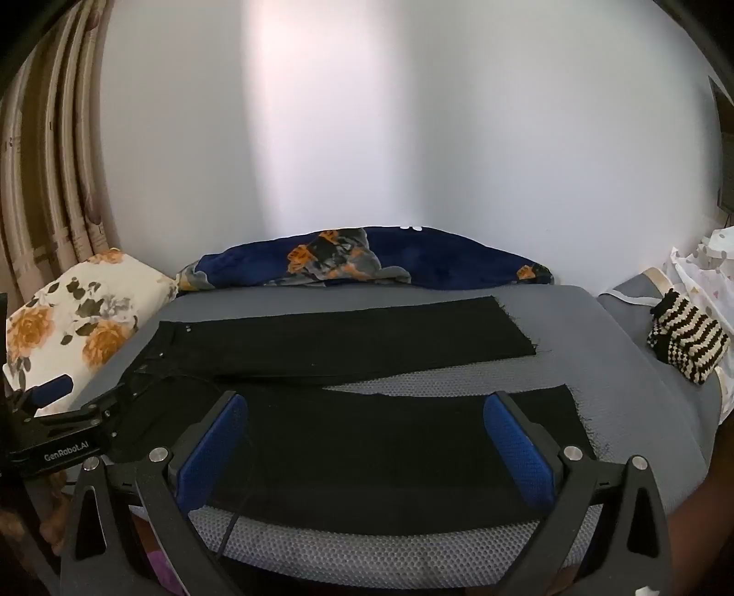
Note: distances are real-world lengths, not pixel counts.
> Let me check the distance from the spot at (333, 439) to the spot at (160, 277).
75.0 cm.
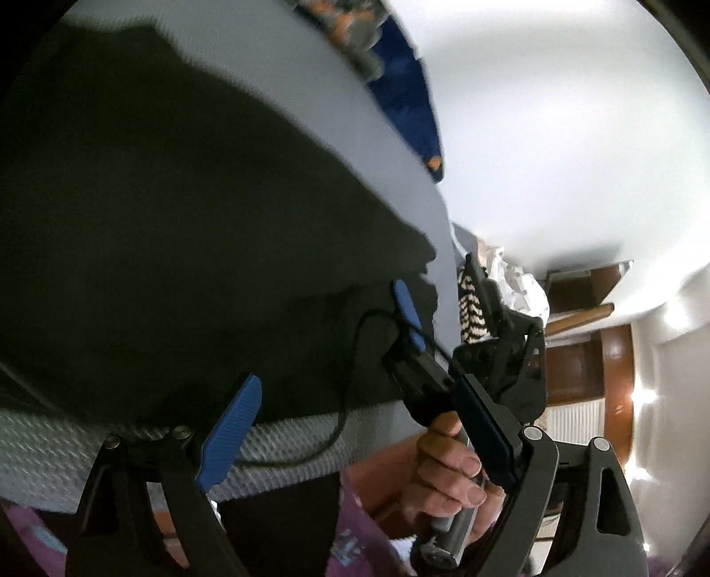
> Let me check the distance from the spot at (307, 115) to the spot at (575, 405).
441.5 cm.
